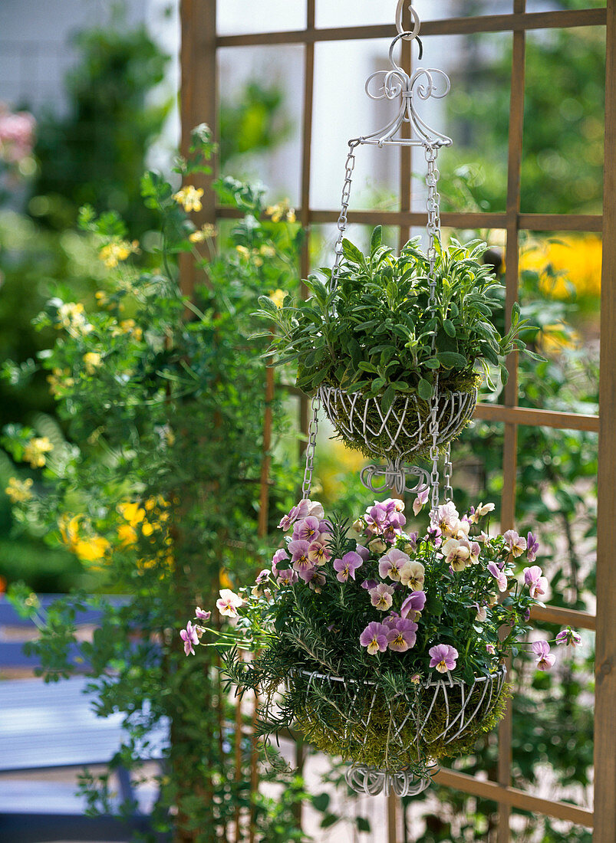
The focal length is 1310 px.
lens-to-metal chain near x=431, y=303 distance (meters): 1.43
